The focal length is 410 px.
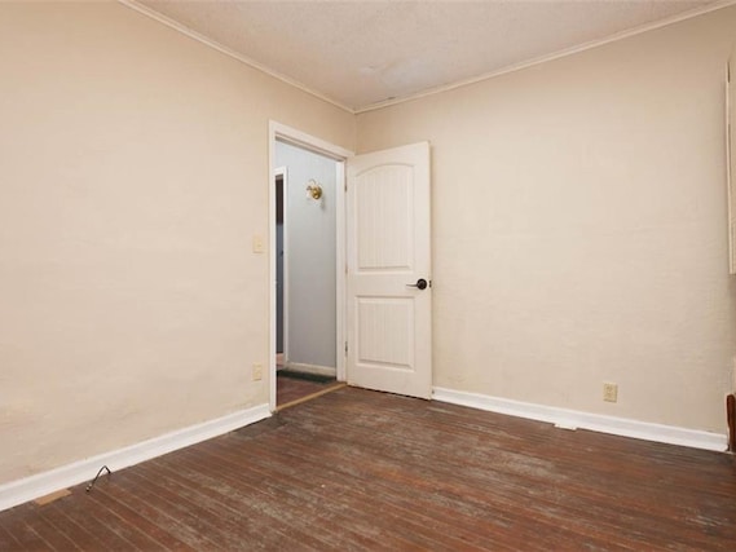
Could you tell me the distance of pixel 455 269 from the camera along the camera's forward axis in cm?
316

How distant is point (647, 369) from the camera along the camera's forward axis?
239cm

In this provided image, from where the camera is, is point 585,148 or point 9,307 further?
point 585,148

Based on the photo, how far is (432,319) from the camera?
3.26 meters

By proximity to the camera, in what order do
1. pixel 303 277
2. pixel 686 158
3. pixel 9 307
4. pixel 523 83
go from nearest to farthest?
pixel 9 307, pixel 686 158, pixel 523 83, pixel 303 277

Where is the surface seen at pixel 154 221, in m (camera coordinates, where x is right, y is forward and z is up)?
(-1.18, 2.35, 0.30)

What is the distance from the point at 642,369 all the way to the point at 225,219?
8.98 feet

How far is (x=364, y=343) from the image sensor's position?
139 inches

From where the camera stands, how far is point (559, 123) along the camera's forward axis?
269 centimetres

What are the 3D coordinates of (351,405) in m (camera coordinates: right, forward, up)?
(-0.12, 3.11, -0.97)

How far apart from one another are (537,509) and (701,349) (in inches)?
55.1

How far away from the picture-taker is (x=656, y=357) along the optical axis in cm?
236

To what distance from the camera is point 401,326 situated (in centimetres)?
333

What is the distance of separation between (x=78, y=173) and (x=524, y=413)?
2969mm

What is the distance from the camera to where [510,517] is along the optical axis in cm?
165

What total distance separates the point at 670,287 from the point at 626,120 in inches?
40.8

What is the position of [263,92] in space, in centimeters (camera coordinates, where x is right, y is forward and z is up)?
(-73, 293, 129)

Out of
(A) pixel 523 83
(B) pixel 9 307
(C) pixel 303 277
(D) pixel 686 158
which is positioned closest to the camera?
(B) pixel 9 307

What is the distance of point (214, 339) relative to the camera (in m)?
2.63

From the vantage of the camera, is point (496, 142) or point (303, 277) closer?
point (496, 142)

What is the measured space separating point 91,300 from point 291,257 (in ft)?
7.53

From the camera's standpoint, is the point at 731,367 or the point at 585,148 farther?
the point at 585,148

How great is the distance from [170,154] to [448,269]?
2034mm
